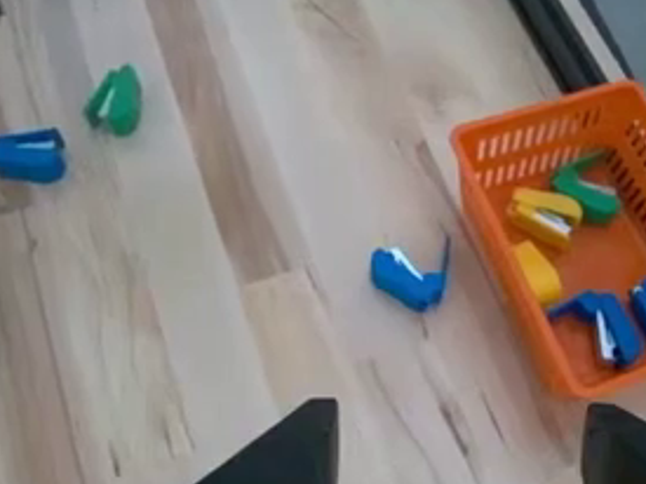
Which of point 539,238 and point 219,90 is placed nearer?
point 539,238

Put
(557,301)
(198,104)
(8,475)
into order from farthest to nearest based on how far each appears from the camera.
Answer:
(198,104) > (557,301) > (8,475)

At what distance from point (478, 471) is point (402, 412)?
0.155 feet

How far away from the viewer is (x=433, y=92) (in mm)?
474

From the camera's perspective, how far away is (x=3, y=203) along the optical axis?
440 millimetres

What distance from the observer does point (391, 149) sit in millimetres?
455

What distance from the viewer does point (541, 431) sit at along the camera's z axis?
14.66 inches

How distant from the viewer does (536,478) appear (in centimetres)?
36.1

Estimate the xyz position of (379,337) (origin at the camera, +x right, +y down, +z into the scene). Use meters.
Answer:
(0.030, 0.050, 0.399)

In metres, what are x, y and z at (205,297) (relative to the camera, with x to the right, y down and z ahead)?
(-0.061, 0.030, 0.411)

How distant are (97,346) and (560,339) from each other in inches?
9.43

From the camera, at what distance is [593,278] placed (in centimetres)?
40.7

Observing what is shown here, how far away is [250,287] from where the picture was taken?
0.414 metres

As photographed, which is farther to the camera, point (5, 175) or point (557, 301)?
point (5, 175)

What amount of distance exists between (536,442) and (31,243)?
0.945 feet

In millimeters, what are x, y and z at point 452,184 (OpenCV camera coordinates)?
(76, -33, 443)

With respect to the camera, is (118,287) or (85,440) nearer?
(85,440)

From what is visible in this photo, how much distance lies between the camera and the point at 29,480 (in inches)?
14.43

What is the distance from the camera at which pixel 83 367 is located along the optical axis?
0.393 meters

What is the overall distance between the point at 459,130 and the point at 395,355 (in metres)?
0.120

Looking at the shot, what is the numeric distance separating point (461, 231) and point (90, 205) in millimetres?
207

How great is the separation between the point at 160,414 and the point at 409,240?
0.161 meters

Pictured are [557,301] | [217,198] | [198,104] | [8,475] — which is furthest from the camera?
[198,104]
